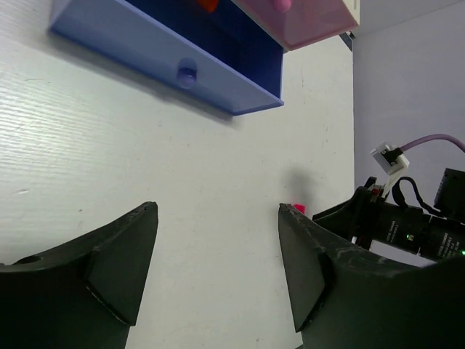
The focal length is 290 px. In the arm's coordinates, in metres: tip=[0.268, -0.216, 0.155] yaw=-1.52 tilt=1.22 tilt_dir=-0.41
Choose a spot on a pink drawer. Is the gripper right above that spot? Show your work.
Pink drawer: at (298, 25)
Where the gripper would land: (93, 209)
Error right in the picture ≈ 0.143 m
Error up in the picture ≈ 0.188 m
Picture right, in the arm's axes = (cos(yaw), sin(yaw)) = (cos(-1.52), sin(-1.52)) = (0.051, -0.999)
Picture up, in the arm's axes = (-sin(yaw), cos(yaw)) = (0.999, 0.051)
Move = error right × picture right + error up × picture up = 0.143 × (0.051, -0.999) + 0.188 × (0.999, 0.051) = (0.195, -0.133) m
Goal = tip + move = (0.268, -0.216) + (0.195, -0.133) = (0.463, -0.349) m
Length of the move = √(0.195² + (-0.133)²) = 0.236 m
Lined up (within 0.02 m)? 0.236 ≥ 0.02, so no
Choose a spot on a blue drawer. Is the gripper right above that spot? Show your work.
Blue drawer: at (178, 47)
Where the gripper would land: (93, 209)
Error right in the picture ≈ 0.029 m
Error up in the picture ≈ 0.132 m
Picture right, in the arm's axes = (cos(yaw), sin(yaw)) = (cos(-1.52), sin(-1.52)) = (0.051, -0.999)
Picture up, in the arm's axes = (-sin(yaw), cos(yaw)) = (0.999, 0.051)
Move = error right × picture right + error up × picture up = 0.029 × (0.051, -0.999) + 0.132 × (0.999, 0.051) = (0.133, -0.022) m
Goal = tip + move = (0.268, -0.216) + (0.133, -0.022) = (0.401, -0.238) m
Length of the move = √(0.133² + (-0.022)²) = 0.135 m
Lined up (within 0.02 m)? 0.135 ≥ 0.02, so no
